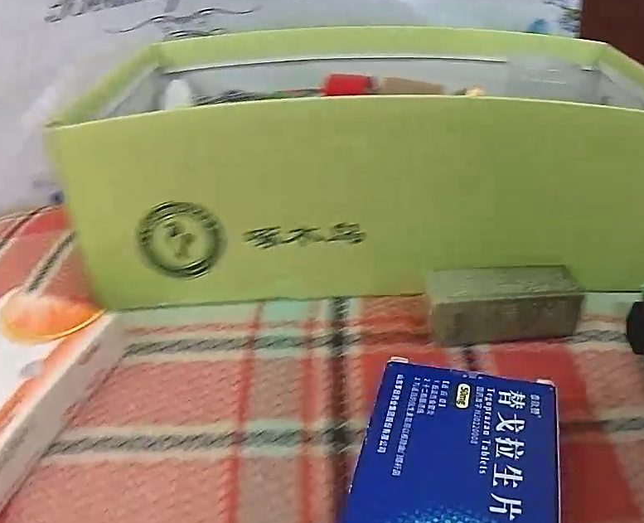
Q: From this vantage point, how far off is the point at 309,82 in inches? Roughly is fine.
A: 14in
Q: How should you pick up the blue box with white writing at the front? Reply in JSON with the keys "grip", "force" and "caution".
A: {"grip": "close on two opposite sides of the box", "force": "gentle", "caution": "avoid squeezing hard, as a thin carton can crush"}
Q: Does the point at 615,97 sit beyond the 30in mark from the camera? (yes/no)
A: no
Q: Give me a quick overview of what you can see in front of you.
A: A light green open box with a round black emblem and dark Chinese characters stands on a red, green and black plaid surface, with assorted items just visible inside it. In front of it are a small greyish-green block and a blue box of tablets, and part of a white and orange box shows at the left edge. A dark object is just visible at the right edge.
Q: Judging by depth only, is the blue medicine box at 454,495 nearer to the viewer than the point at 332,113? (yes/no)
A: yes
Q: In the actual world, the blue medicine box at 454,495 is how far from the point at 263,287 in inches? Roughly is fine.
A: 6in
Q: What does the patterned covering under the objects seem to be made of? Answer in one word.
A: Fabric
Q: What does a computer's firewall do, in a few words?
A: Filters network traffic
